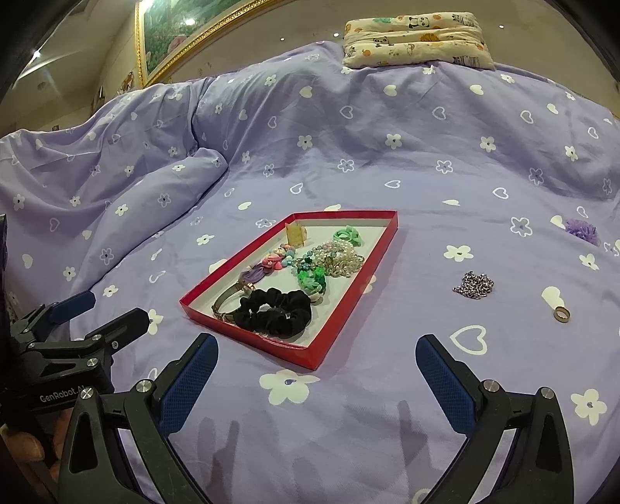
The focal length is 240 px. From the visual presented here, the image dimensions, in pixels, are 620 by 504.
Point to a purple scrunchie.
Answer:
(581, 230)

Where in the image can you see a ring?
(560, 313)

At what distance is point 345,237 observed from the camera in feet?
1.25

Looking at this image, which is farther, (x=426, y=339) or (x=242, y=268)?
(x=242, y=268)

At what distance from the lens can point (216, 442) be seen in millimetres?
124

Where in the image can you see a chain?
(474, 286)

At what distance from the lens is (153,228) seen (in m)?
0.58

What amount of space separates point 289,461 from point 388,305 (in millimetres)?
172

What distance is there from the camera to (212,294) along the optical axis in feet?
1.04

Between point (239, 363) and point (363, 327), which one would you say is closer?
point (239, 363)

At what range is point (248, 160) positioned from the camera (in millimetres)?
710

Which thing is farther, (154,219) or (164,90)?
(164,90)

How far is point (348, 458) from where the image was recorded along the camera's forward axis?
4.18 inches

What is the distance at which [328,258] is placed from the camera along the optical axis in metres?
0.31

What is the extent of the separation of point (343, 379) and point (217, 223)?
50.2cm

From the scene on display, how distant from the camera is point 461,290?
0.23 metres

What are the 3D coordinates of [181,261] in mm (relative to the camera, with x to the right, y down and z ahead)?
(-270, -11, 429)

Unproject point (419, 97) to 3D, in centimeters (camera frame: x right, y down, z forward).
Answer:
(26.9, -43.5, 45.5)

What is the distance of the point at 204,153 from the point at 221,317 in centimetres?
75.4

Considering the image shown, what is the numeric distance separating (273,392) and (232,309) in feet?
0.50
